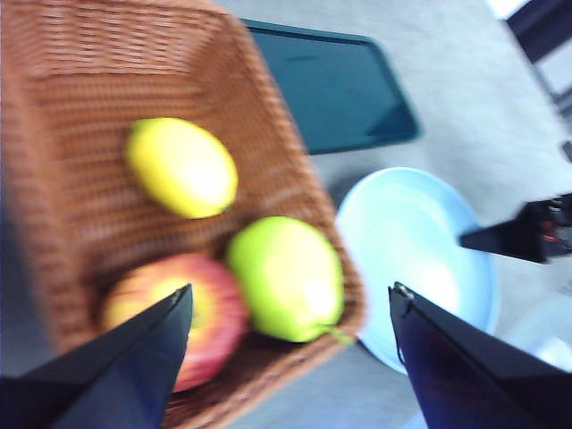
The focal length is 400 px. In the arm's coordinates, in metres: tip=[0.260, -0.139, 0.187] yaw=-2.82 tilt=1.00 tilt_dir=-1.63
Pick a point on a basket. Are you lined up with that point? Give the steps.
Basket: pixel (108, 179)
Going straight down, the gripper lands at: (158, 389)
Error right in the picture: about -0.059 m
Error up in the picture: about 0.131 m
Picture right, in the arm's axes = (cos(yaw), sin(yaw)) = (cos(-2.82), sin(-2.82)) = (-0.949, -0.316)
Picture up, in the arm's axes = (-sin(yaw), cos(yaw)) = (0.316, -0.949)
Move = error right * picture right + error up * picture up = -0.059 * (-0.949, -0.316) + 0.131 * (0.316, -0.949) = (0.097, -0.106) m
Target = tip + move = (0.260, -0.139) + (0.097, -0.106) = (0.357, -0.245) m
Distance to move = sqrt(0.097^2 + (-0.106)^2) = 0.144 m
Lined up (within 0.02 m)? 0.144 >= 0.02, so no
